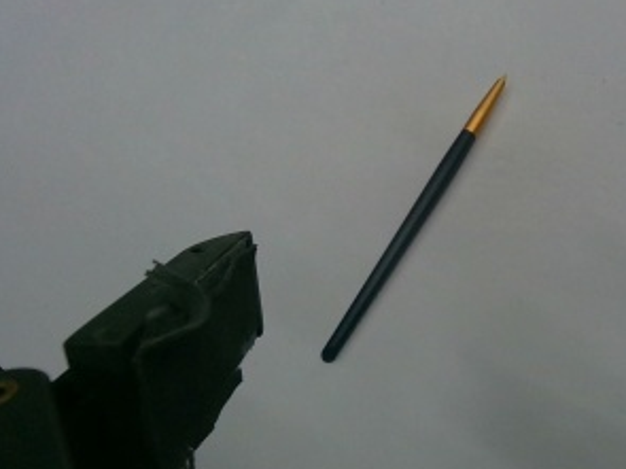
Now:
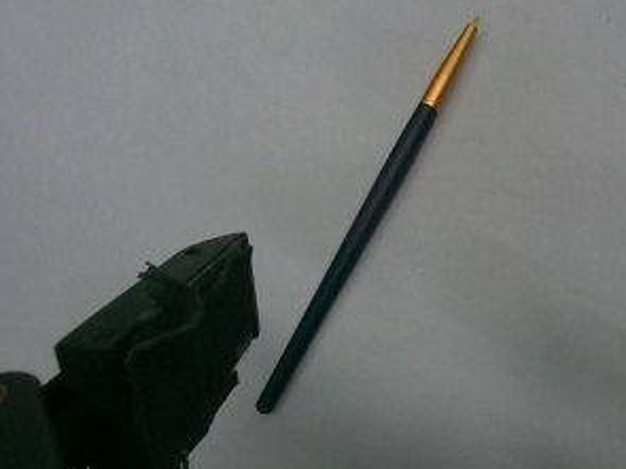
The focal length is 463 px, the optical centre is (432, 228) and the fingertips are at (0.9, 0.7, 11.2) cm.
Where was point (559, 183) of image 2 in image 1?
[573, 190]
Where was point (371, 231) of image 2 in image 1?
[420, 225]
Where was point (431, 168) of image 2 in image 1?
[470, 178]
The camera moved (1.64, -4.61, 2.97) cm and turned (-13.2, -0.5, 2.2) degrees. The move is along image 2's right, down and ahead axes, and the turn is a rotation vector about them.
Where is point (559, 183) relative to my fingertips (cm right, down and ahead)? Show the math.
Match in image 1: (573, 190)
Lens distortion: small
Without the rotation = (573, 190) rotated by (13.2, 0.5, -2.2) degrees = (581, 72)
Shift in y = 72 - 183 = -111 px
Pixels from centre = 72 - 228 = -156 px
Depth = (focal length * move down - pixels from centre * move ahead) / shift = (463 * (-4.61) - (-156) * 2.97) / (-111) = (-2134.43 - (-463.32)) / (-111) = -1671.11 / (-111) = 15.1 cm
Right of the camera = (x - centre x) * depth / focal length = (559 - 432) * 15.1 / 463 = 4.1 cm
Down from the camera = (y - centre y) * depth / focal length = (183 - 228) * 15.1 / 463 = -1.5 cm
Offset = (right, down, depth) - fingertips = (4.1, -1.5, 15.1) - (0.9, 0.7, 11.2) = (3.2, -2.2, 3.9) cm
Would the fingertips close on that exact spot? no
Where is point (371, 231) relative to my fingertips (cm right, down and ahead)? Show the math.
Match in image 1: (420, 225)
Lens distortion: small
Without the rotation = (420, 225) rotated by (13.2, 0.5, -2.2) degrees = (422, 117)
Shift in y = 117 - 231 = -114 px
Pixels from centre = 117 - 228 = -111 px
Depth = (focal length * move down - pixels from centre * move ahead) / shift = (463 * (-4.61) - (-111) * 2.97) / (-114) = (-2134.43 - (-329.67)) / (-114) = -1804.76 / (-114) = 15.8 cm
Right of the camera = (x - centre x) * depth / focal length = (371 - 432) * 15.8 / 463 = -2.1 cm
Down from the camera = (y - centre y) * depth / focal length = (231 - 228) * 15.8 / 463 = 0.1 cm
Offset = (right, down, depth) - fingertips = (-2.1, 0.1, 15.8) - (0.9, 0.7, 11.2) = (-3.0, -0.6, 4.6) cm
Would the fingertips close on that exact spot? no
